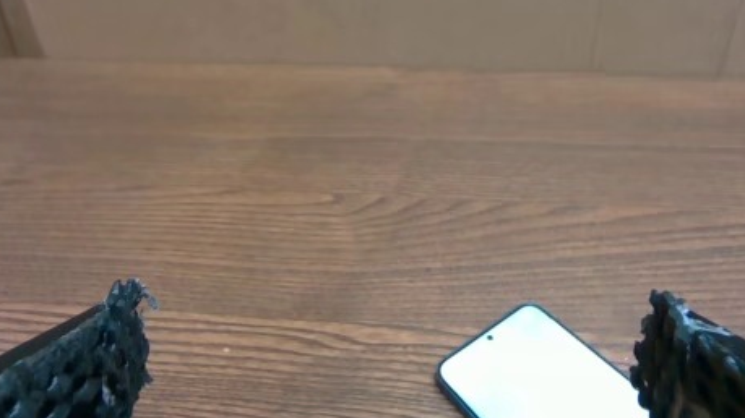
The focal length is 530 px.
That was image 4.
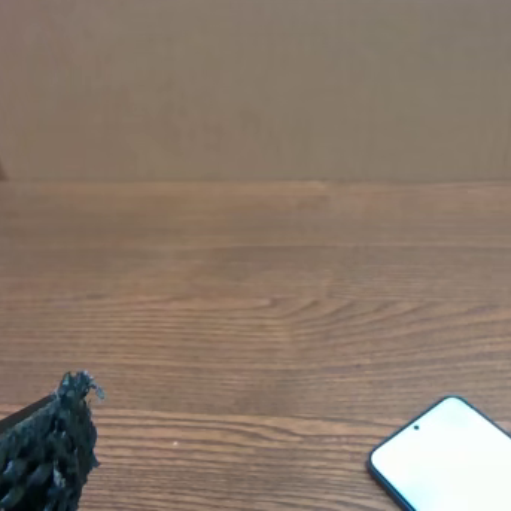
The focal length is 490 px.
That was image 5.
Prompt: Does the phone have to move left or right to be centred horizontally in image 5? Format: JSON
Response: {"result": "left"}

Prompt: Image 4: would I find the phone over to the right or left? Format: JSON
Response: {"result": "right"}

